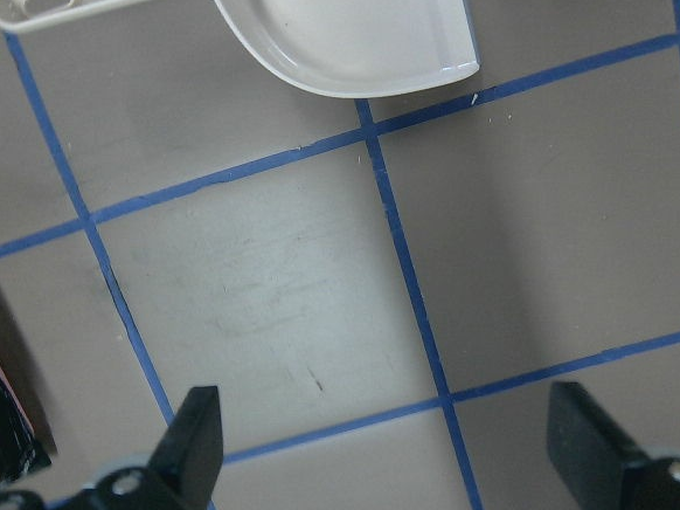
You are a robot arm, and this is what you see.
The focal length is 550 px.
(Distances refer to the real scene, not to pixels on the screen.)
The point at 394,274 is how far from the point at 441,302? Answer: 4.5 centimeters
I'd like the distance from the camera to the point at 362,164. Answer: 41.4 centimeters
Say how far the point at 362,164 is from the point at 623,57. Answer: 19.9 centimeters
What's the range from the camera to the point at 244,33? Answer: 35.0 centimeters
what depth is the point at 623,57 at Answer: 38.4 centimeters
